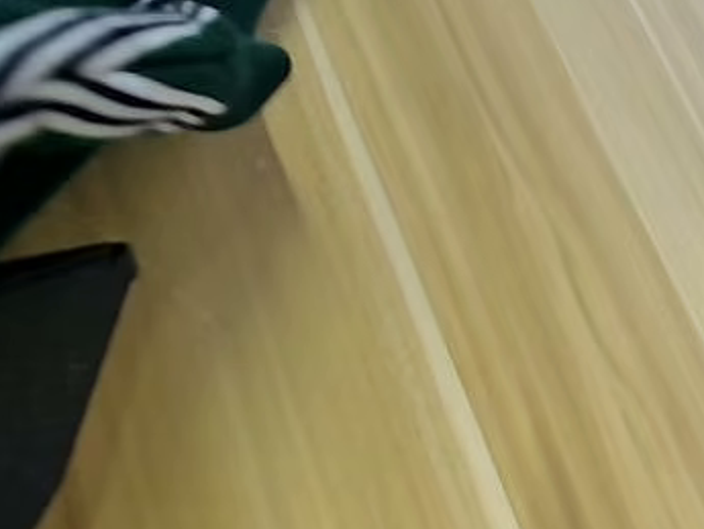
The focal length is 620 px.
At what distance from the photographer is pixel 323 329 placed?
0.462 ft

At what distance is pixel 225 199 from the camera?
139 millimetres

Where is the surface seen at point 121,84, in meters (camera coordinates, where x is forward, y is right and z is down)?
(0.105, -0.039, -0.031)

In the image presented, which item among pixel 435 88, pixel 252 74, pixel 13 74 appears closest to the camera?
pixel 13 74

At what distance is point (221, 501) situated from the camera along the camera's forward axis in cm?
11.8

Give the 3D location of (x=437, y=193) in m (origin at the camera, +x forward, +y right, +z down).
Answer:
(0.177, 0.025, -0.021)

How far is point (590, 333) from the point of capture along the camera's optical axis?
0.631 feet

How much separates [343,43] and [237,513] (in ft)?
0.405

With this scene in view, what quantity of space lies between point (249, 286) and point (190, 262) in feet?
0.044

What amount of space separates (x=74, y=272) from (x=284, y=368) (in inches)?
2.22

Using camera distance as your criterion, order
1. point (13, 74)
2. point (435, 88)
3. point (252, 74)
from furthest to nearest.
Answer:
1. point (435, 88)
2. point (252, 74)
3. point (13, 74)

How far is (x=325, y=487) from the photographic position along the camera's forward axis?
0.129 meters

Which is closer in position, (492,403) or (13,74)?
(13,74)

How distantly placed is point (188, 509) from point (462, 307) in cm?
8.4

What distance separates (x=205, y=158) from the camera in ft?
0.458

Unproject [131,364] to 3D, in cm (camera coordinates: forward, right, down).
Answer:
(11.9, -4.1, 1.8)

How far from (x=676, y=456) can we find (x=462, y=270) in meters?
0.093

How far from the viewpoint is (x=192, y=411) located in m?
0.121

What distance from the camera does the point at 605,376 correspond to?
0.189 metres

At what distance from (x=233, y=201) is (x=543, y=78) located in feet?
0.488

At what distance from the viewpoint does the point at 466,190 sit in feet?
0.603

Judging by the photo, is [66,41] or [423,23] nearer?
[66,41]
